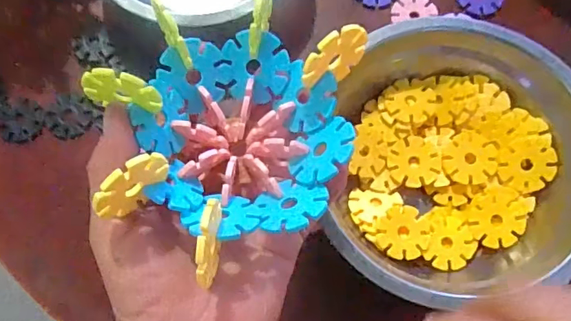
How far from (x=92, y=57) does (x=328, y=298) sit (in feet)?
0.737

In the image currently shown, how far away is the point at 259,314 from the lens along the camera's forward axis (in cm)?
20.3

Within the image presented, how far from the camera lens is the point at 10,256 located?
29.4cm

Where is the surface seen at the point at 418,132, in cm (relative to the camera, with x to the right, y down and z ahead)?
(8.4, -1.7, 32.5)

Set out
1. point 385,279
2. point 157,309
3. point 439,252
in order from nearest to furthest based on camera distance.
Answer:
point 157,309 → point 385,279 → point 439,252

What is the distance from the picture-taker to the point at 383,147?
0.312 metres

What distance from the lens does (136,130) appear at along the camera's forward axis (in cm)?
19.4

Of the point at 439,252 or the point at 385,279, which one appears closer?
the point at 385,279

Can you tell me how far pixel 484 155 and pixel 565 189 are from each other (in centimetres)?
4.6

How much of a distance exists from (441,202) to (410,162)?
3.1 cm

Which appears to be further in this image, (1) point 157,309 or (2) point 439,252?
(2) point 439,252

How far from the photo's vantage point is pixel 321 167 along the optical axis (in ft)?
0.672

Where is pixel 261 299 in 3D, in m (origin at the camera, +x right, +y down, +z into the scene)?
(-0.011, 0.060, 0.206)

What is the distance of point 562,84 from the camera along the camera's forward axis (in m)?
0.298

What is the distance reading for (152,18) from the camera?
316mm

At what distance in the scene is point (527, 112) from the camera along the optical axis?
31.4cm

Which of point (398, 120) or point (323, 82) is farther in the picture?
point (398, 120)

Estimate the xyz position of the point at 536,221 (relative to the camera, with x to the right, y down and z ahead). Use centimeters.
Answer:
(14.6, 3.7, 30.0)

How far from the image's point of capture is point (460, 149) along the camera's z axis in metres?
0.312

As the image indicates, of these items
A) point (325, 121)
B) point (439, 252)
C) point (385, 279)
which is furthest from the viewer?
point (439, 252)

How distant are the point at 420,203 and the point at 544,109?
0.294ft

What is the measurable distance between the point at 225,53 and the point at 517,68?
193 millimetres
